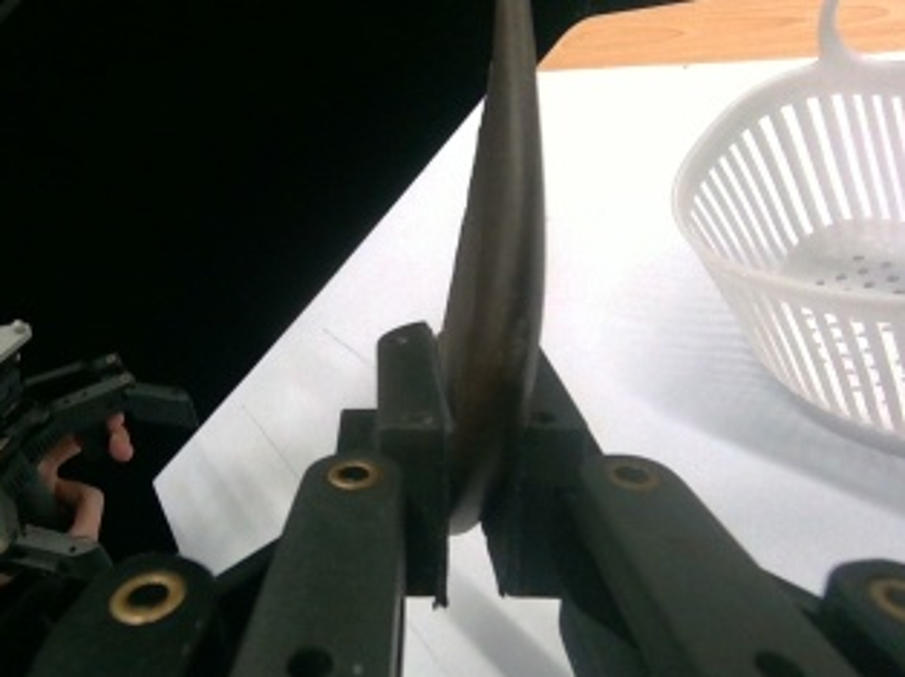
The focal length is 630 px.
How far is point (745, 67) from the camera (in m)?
0.400
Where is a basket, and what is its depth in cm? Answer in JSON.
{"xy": [843, 180], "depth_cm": 26.1}
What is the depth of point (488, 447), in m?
0.078
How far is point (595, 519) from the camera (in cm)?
6.7
